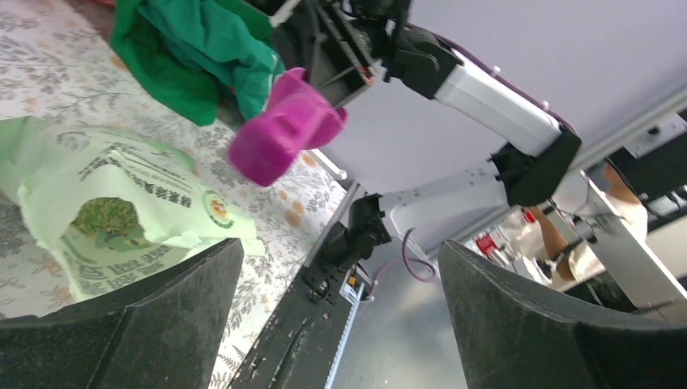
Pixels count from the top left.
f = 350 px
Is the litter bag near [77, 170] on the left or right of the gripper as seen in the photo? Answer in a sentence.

To reach the litter bag near [77, 170], the hand has to go left.

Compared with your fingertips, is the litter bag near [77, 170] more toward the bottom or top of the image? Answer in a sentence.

The litter bag near [77, 170] is nearer the top of the image than the fingertips.

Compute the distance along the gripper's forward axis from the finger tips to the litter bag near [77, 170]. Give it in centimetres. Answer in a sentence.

The approach-axis offset between the TCP and the litter bag near [77, 170] is 11.7 centimetres.

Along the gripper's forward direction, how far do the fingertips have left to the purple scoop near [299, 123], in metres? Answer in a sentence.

The forward distance from the fingertips along the tool axis to the purple scoop near [299, 123] is 0.037 metres.

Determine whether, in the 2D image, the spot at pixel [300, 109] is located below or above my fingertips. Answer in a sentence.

In the 2D image, the spot at pixel [300, 109] is above the fingertips.

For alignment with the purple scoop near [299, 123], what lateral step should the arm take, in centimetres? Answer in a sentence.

The TCP must translate sideways to align with the purple scoop near [299, 123], by 1.7 centimetres left.

